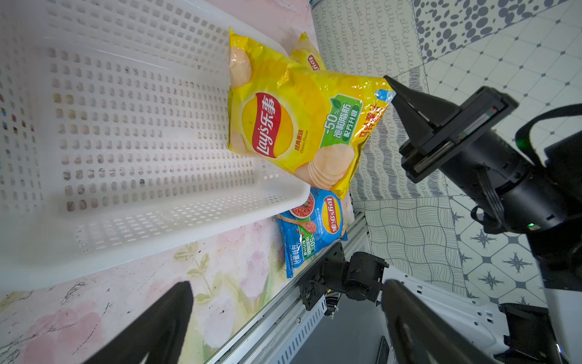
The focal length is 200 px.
Compared with the fingertips, the white basket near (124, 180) sits off to the side by 20 cm to the left.
The lateral move that lines the hand up with the yellow chip bag near (306, 116) is 2 cm to the right.
In the end effector frame, the vertical misalignment between the approach axis and the yellow chip bag near (306, 116) is 5 cm up.
The camera sees the white basket at a depth of 26 cm.
